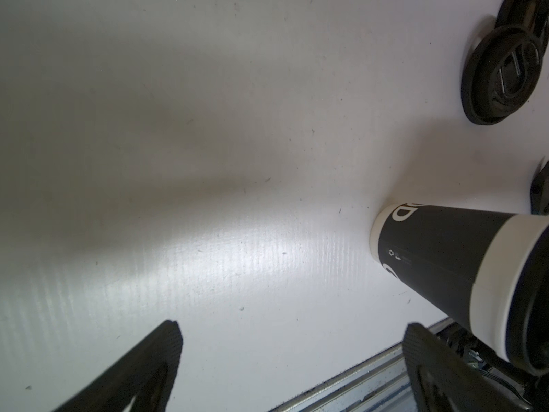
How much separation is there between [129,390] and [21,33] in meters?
0.143

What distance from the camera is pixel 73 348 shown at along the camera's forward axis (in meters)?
0.139

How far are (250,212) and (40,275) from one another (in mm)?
113

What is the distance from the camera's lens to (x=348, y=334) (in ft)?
0.743

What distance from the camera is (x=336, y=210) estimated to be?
0.193 meters

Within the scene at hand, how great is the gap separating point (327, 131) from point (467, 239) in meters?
0.118

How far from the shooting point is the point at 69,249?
130 millimetres

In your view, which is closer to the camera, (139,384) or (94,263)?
(139,384)

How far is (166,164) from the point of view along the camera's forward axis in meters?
0.139

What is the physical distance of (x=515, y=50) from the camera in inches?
8.10

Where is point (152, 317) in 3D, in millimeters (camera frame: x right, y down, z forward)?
(-76, 66, 152)

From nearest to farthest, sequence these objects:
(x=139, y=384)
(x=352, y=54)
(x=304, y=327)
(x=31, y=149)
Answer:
(x=139, y=384), (x=31, y=149), (x=352, y=54), (x=304, y=327)

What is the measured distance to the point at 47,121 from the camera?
118 mm

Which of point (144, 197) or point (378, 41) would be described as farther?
point (378, 41)

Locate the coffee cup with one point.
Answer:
(445, 256)

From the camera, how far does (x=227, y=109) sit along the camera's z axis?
14.6 centimetres

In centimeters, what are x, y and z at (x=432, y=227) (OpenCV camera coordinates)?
(11.8, 1.5, 16.2)
